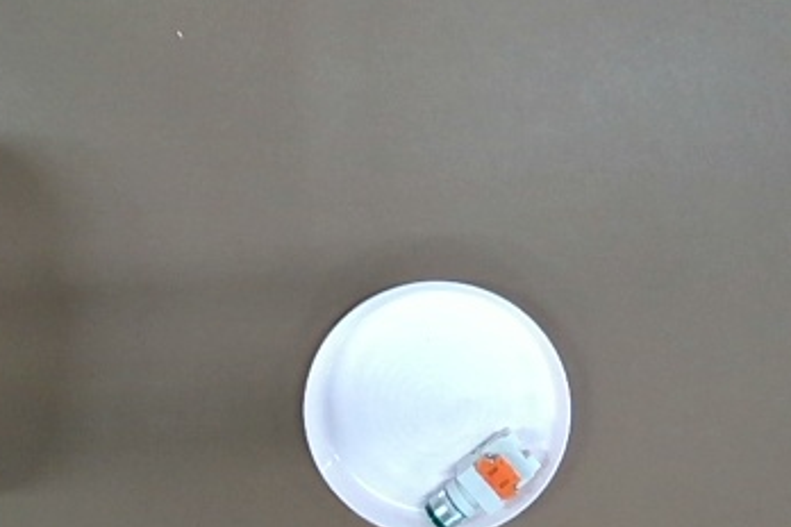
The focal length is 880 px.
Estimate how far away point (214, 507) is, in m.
0.639
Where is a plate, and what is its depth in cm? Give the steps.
Location: (430, 369)
Endpoints: (305, 411), (569, 411)
Size in the image = 569 - 305 = 264 px
Real size ≈ 18.4 cm
Distance from the camera = focal length × real size / size in the image = 880 × 18.4 / 264 = 61.3 cm
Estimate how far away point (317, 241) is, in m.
0.610
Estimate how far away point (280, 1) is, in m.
0.585
